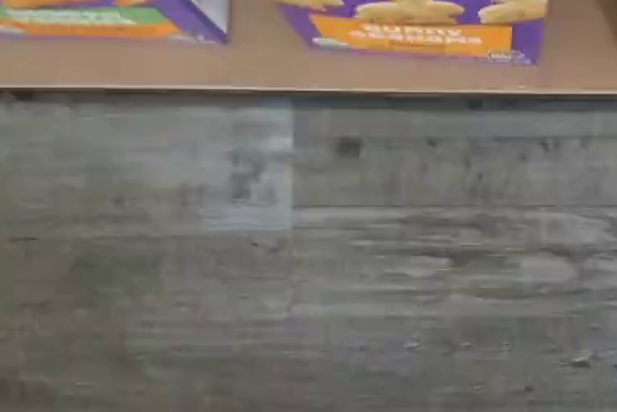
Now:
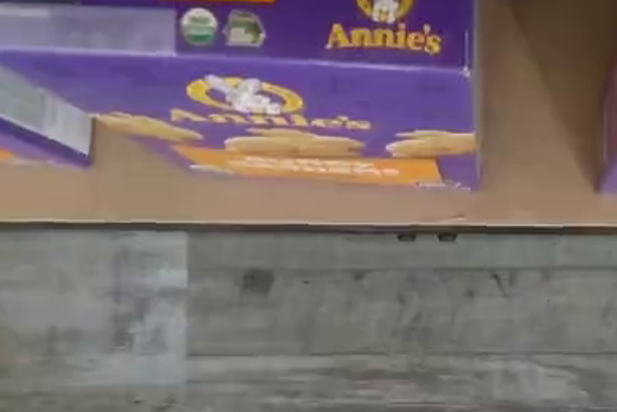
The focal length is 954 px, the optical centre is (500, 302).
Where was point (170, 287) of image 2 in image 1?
[279, 151]
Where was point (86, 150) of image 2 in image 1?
[226, 30]
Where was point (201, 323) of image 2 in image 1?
[304, 182]
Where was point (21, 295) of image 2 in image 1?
[159, 157]
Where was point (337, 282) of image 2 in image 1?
[414, 147]
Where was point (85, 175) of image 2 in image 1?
[224, 52]
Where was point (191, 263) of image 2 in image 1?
[296, 132]
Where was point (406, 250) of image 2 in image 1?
[471, 121]
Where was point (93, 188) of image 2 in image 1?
[229, 61]
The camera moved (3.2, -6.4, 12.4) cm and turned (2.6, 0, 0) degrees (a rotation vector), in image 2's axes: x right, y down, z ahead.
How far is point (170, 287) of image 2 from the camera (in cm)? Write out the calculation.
In image 1: (279, 151)
Lens distortion: small
Without the rotation = (279, 151) rotated by (-2.6, 0, 0) degrees = (280, 195)
Disparity in x = 280 - 170 = 110 px
Pixels from centre = 280 - 500 = -220 px
Depth = (focal length * move right - pixels from centre * move ahead) / disparity = (954 * 3.2 - (-220) * 12.4) / 110 = (3052.8 - (-2728)) / 110 = 5780.8 / 110 = 52.6 cm
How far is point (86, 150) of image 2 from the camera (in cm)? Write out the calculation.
In image 1: (226, 30)
Lens distortion: small
Without the rotation = (226, 30) rotated by (-2.6, 0, 0) degrees = (229, 76)
Disparity in x = 229 - 86 = 143 px
Pixels from centre = 229 - 500 = -271 px
Depth = (focal length * move right - pixels from centre * move ahead) / disparity = (954 * 3.2 - (-271) * 12.4) / 143 = (3052.8 - (-3360.4)) / 143 = 6413.2 / 143 = 44.8 cm
